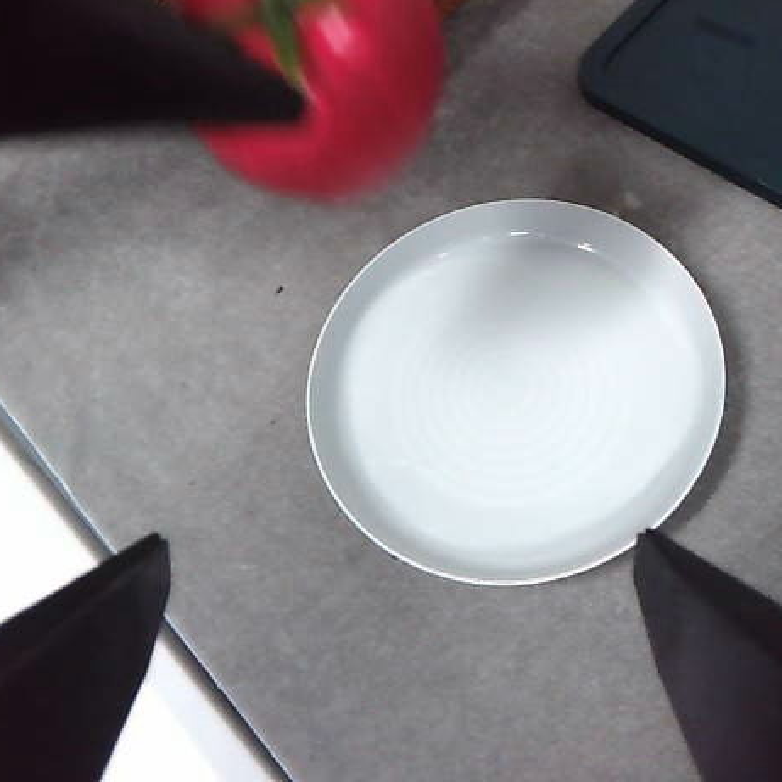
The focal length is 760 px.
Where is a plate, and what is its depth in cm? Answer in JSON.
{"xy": [518, 392], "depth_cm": 35.2}
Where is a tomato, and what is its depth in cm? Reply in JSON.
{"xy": [336, 72], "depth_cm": 18.6}
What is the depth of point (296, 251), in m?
0.424
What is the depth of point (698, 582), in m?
0.101
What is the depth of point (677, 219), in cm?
36.9
